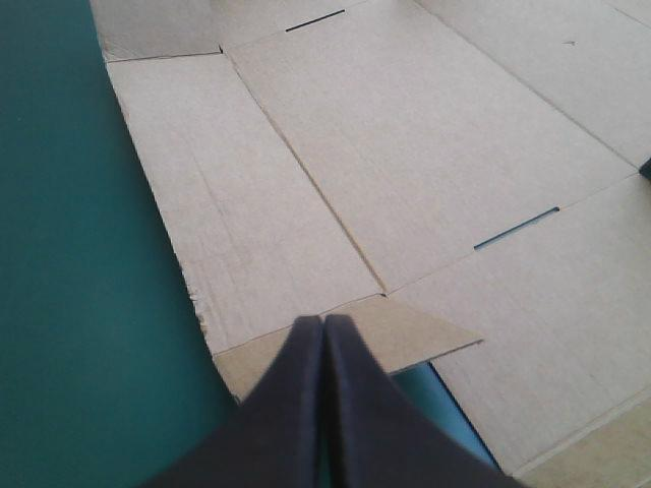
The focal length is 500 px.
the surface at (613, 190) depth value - 295mm
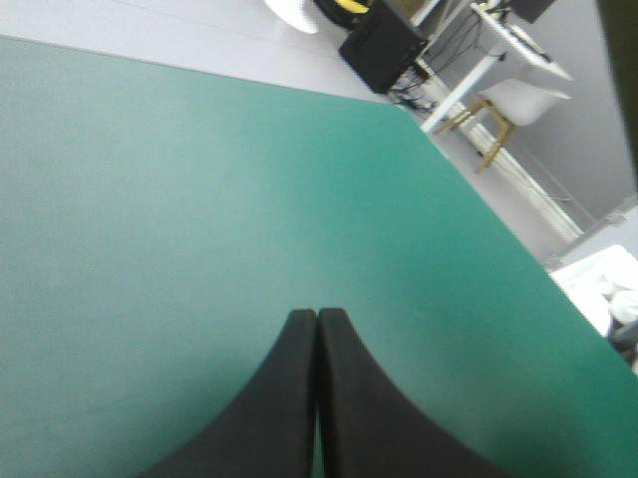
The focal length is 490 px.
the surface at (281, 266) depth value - 399mm
